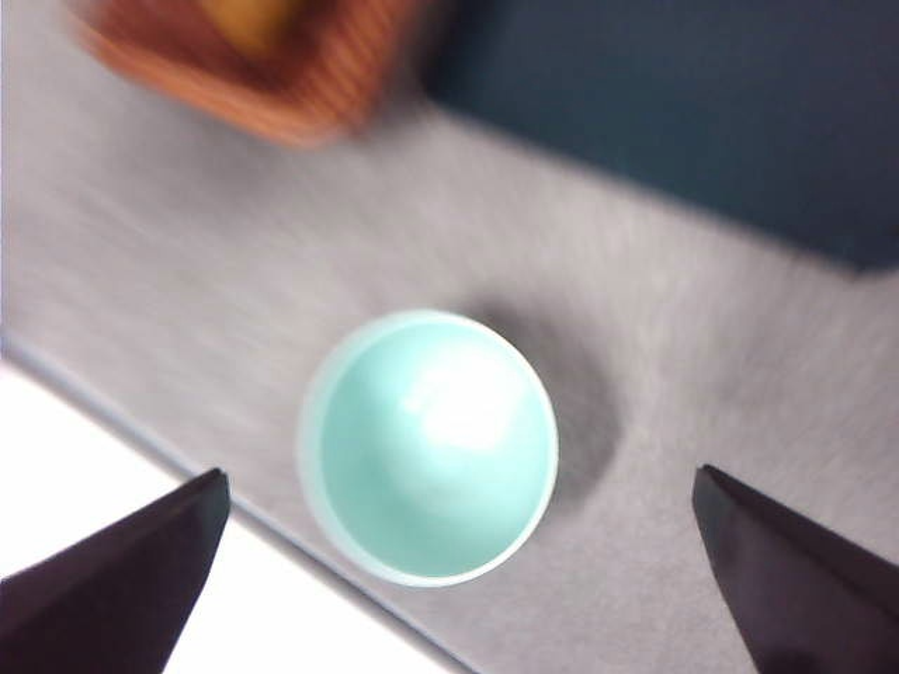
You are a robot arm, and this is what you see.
Quick one: fingertip distance to the mint-green bowl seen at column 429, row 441?

21.7 centimetres

